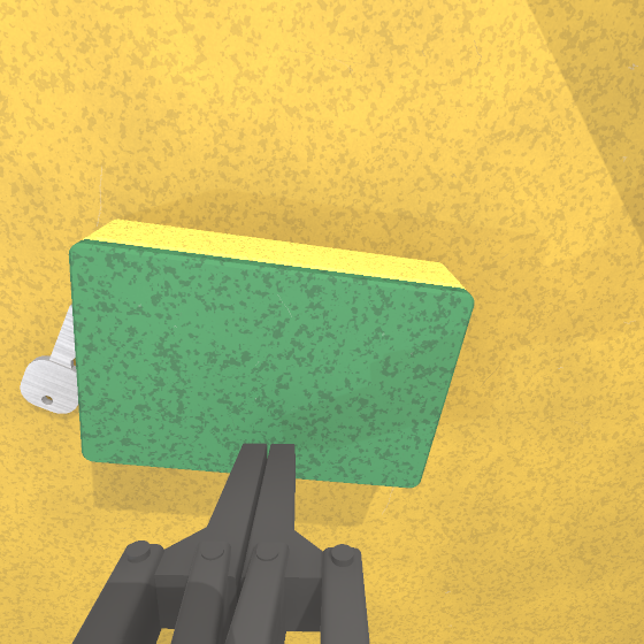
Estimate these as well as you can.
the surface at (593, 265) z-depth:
0.17 m
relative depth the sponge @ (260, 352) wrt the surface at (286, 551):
0.04 m
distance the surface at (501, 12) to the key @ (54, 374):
0.18 m
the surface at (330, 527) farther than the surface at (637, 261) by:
0.05 m
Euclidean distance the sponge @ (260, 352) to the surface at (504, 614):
0.21 m
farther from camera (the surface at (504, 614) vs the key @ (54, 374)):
The surface at (504, 614)
